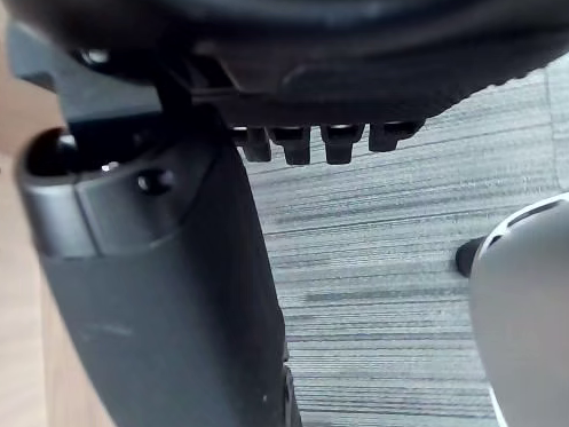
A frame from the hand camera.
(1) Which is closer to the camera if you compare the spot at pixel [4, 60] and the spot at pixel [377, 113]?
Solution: spot at pixel [377, 113]
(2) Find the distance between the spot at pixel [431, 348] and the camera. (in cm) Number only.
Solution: 53.3
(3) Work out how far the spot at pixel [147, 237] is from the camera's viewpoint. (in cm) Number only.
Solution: 4.9
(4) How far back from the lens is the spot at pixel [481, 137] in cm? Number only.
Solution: 52.9
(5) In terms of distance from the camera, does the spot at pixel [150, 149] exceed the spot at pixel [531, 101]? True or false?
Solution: False
